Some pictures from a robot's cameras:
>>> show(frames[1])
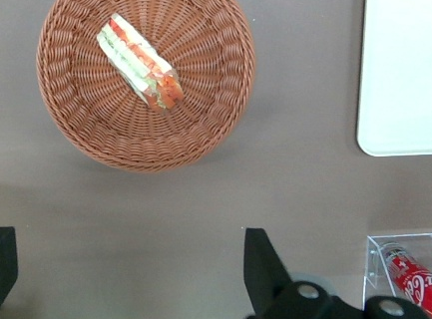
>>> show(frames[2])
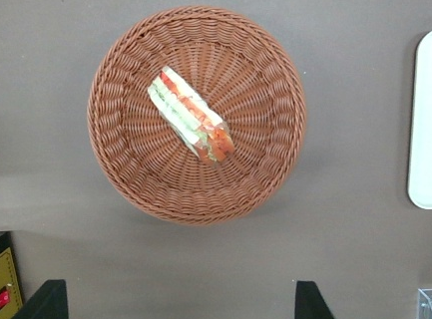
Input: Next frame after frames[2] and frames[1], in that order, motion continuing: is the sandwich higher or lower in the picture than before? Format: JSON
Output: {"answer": "higher"}
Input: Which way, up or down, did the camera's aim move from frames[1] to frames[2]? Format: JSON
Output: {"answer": "up"}
